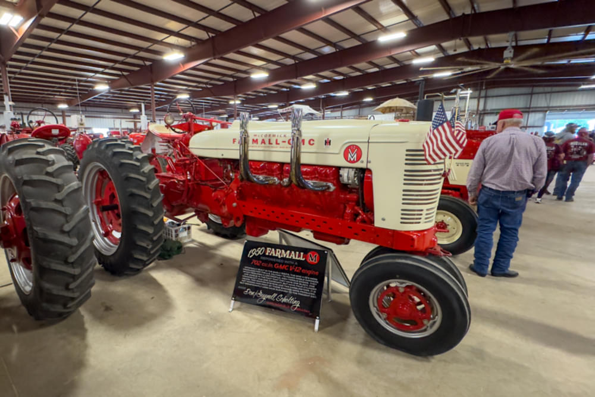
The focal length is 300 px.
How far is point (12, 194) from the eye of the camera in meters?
2.18

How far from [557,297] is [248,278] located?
276 cm

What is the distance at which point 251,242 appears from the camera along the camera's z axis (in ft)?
8.18

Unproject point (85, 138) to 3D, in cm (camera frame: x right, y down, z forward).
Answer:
(-538, -153, 763)

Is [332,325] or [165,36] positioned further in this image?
[165,36]

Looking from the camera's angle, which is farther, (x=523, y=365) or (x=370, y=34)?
(x=370, y=34)

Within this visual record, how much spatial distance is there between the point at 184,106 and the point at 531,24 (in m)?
20.0

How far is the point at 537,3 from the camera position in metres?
6.86

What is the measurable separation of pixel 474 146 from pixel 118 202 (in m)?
4.72

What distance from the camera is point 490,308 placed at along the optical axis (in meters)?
2.50

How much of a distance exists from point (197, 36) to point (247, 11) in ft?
7.28

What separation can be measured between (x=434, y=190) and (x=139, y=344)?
2.13 m

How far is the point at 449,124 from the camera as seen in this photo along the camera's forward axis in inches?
62.3

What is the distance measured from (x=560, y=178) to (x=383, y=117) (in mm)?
4814

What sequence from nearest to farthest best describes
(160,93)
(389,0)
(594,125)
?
1. (389,0)
2. (160,93)
3. (594,125)

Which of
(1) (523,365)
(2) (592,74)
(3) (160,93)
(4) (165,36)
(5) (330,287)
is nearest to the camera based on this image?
(1) (523,365)

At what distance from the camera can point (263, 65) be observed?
464 inches

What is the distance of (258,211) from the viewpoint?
246 cm

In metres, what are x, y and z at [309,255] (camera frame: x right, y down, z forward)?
(0.09, 0.44, 2.31)

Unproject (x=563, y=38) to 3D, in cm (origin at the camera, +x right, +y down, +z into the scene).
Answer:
(848, -510, 955)

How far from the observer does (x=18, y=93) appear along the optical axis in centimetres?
1680

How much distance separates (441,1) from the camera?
6875 mm

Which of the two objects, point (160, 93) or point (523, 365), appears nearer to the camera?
point (523, 365)
